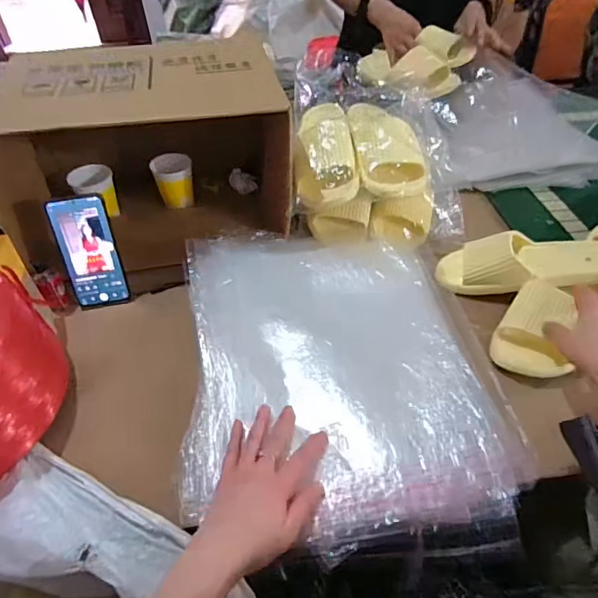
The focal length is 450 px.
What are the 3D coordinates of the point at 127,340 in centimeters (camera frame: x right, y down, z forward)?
(-23.8, 5.7, 62.8)

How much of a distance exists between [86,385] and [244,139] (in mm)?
505

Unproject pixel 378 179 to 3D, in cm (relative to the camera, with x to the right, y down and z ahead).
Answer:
(11.9, -17.8, 67.8)

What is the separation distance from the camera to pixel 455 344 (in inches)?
22.48

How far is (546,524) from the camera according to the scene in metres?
0.593

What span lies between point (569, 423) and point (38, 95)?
2.470ft

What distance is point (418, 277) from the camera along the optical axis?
0.656 meters

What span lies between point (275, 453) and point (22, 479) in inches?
10.75

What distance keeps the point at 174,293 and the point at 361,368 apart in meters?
0.310

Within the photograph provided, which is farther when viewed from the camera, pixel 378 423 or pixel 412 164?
pixel 412 164

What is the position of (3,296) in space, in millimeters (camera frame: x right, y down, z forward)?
(-338, -3, 518)

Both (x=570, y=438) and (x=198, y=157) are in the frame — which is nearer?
(x=570, y=438)

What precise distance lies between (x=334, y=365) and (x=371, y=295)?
0.131 m

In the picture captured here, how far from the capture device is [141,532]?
17.77 inches

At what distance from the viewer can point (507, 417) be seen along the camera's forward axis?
498mm

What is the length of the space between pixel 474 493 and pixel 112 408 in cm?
42.4

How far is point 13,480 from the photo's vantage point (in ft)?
1.591

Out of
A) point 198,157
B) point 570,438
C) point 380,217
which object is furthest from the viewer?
point 198,157

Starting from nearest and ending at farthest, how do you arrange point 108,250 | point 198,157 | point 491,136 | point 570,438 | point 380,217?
point 570,438 < point 108,250 < point 380,217 < point 198,157 < point 491,136

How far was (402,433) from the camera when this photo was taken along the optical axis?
1.620 feet

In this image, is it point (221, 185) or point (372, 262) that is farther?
point (221, 185)

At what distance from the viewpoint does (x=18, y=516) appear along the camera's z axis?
0.455m

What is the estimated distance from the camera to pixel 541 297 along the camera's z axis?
595 mm
